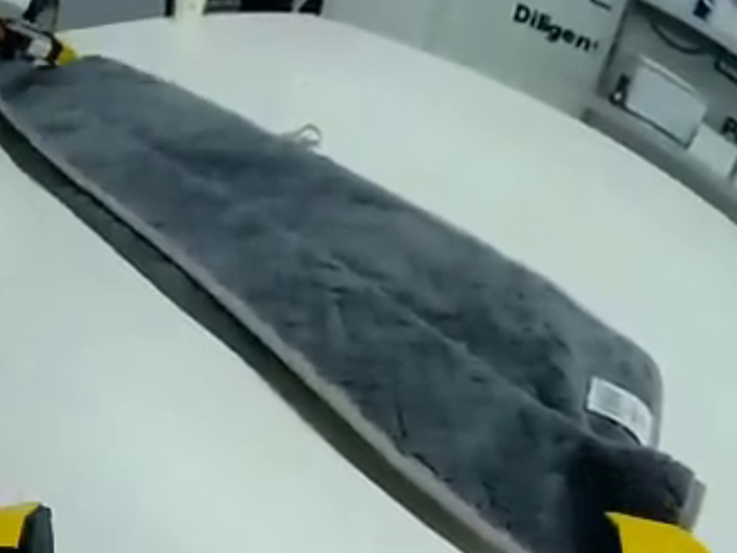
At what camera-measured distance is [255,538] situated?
0.485ft

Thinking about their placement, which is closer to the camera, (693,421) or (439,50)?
(693,421)

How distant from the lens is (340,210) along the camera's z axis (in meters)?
0.33

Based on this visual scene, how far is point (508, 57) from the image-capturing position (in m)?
2.42

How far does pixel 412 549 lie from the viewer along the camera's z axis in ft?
0.53

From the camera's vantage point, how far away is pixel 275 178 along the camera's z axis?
1.111 feet

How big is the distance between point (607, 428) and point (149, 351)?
240mm

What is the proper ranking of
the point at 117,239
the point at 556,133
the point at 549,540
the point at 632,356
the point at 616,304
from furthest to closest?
the point at 556,133 > the point at 616,304 > the point at 632,356 > the point at 117,239 > the point at 549,540

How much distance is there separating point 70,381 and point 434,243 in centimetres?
24.0

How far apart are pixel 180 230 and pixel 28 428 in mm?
138

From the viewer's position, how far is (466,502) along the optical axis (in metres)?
0.17

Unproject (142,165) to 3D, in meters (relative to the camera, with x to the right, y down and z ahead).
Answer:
(-0.155, -0.080, 0.298)

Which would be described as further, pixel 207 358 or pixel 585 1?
pixel 585 1

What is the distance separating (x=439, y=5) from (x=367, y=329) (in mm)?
2746

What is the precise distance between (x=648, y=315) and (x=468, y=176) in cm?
21.6

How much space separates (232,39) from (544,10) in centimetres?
219.1

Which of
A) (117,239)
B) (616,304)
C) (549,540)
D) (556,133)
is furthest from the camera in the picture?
(556,133)

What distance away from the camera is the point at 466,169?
47.2 centimetres

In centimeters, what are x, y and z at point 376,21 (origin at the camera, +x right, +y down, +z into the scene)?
(8.9, -153.4, 257.7)

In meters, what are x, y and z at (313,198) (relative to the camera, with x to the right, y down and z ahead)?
(-0.038, -0.055, 0.330)

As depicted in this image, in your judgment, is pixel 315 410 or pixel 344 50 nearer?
pixel 315 410

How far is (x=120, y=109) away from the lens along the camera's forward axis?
383mm

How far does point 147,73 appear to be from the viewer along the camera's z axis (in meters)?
0.47
